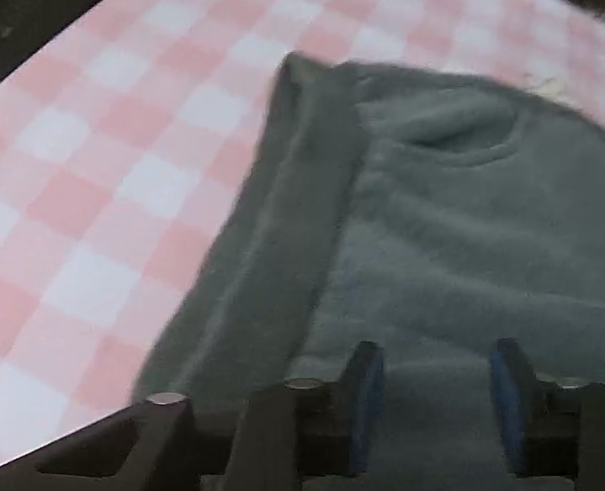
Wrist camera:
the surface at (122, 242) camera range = 221 mm
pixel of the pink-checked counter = (44, 145)
